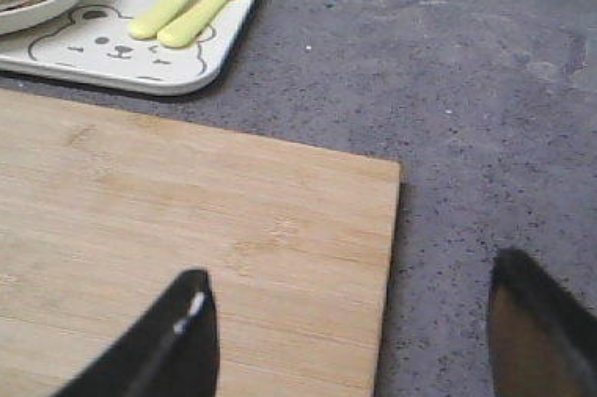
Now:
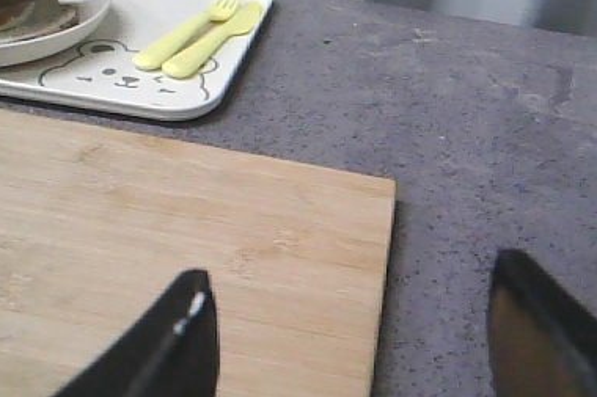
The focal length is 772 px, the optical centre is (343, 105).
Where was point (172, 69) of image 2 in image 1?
[167, 38]
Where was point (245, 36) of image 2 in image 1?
[245, 0]
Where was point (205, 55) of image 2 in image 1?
[202, 22]
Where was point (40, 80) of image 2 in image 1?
[29, 52]
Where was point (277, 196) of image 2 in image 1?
[276, 183]
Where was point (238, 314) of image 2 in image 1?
[234, 317]
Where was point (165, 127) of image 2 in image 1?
[160, 103]
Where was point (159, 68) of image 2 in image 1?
[154, 36]
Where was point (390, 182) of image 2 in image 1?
[394, 165]
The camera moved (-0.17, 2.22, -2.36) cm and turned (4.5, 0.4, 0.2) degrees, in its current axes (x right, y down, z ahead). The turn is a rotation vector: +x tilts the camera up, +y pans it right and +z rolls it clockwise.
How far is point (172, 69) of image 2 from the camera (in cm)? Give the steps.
In image 1: (167, 38)
Lens distortion: small
Without the rotation = (167, 38) rotated by (-4.5, -0.4, -0.2) degrees = (162, 99)
Shift in y = 99 − 69 = 30 px
Pixels from centre = 99 − 105 = -6 px
Depth = (focal length × move down − pixels from centre × move ahead) / shift = (772 × 2.22 − (-6) × (-2.36)) / 30 = (1713.84 − 14.16) / 30 = 1699.68 / 30 = 56.7 cm
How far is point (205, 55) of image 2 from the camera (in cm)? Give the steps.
In image 1: (202, 22)
Lens distortion: small
Without the rotation = (202, 22) rotated by (-4.5, -0.4, -0.2) degrees = (197, 83)
Shift in y = 83 − 55 = 28 px
Pixels from centre = 83 − 105 = -22 px
Depth = (focal length × move down − pixels from centre × move ahead) / shift = (772 × 2.22 − (-22) × (-2.36)) / 28 = (1713.84 − 51.92) / 28 = 1661.92 / 28 = 59.4 cm
